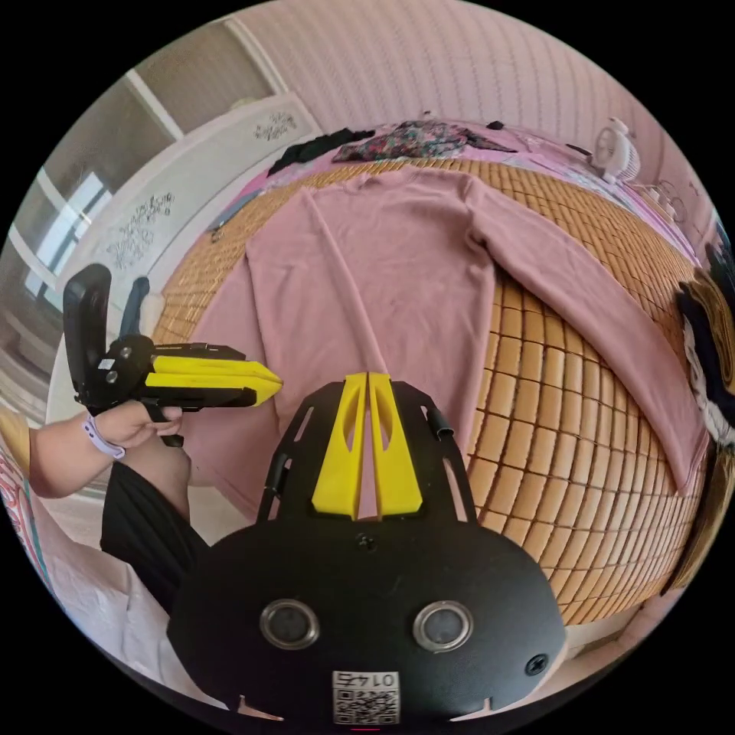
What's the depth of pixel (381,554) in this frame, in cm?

approximately 4.2 centimetres

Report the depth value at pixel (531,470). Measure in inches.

approximately 6.6 inches

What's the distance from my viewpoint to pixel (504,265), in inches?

approximately 9.4 inches

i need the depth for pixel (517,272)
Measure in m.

approximately 0.228 metres

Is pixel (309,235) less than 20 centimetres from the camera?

no

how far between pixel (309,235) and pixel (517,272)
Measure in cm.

approximately 40.8 centimetres

